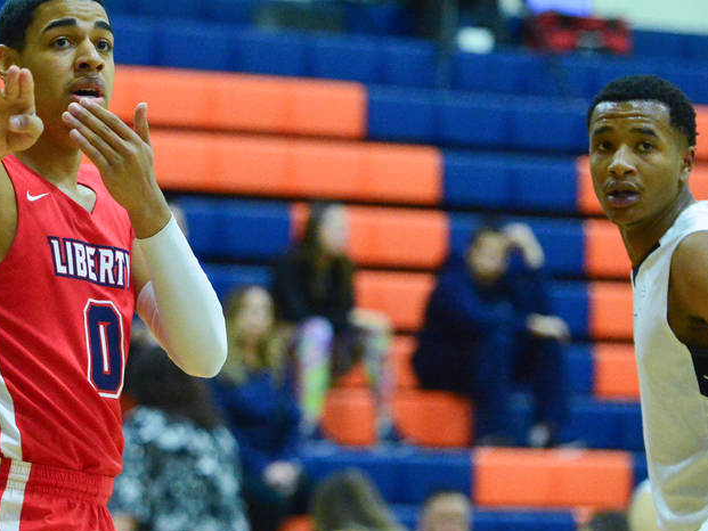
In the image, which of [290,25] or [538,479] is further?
[290,25]

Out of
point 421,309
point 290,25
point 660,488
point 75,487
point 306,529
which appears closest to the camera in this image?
point 75,487

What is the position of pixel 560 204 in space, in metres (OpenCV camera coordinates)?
(1.28, -0.38, 19.39)

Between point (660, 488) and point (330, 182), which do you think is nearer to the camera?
point (660, 488)

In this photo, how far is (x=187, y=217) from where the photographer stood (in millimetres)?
17268

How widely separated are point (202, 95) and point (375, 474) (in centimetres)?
439

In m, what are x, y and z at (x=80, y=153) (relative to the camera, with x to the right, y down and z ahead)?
(-0.52, -0.21, 5.96)

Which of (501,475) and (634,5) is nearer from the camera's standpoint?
(501,475)

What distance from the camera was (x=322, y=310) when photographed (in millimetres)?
15632

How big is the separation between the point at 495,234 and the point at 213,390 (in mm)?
2530

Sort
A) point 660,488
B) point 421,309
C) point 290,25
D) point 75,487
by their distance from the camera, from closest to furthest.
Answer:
point 75,487 < point 660,488 < point 421,309 < point 290,25

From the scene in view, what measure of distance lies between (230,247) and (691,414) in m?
11.3

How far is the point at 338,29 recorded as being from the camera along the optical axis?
21618mm

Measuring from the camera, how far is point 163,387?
445 inches

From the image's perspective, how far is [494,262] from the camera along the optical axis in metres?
16.0

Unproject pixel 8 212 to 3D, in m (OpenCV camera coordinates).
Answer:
(-0.60, -0.09, 5.46)

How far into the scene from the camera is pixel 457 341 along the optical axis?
53.7 ft

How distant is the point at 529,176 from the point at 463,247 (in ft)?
2.96

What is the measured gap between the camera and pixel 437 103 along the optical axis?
19.7 meters

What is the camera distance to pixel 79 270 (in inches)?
220

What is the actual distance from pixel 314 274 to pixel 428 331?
1.16 m

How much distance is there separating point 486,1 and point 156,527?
1060 centimetres

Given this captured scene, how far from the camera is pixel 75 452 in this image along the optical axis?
216 inches
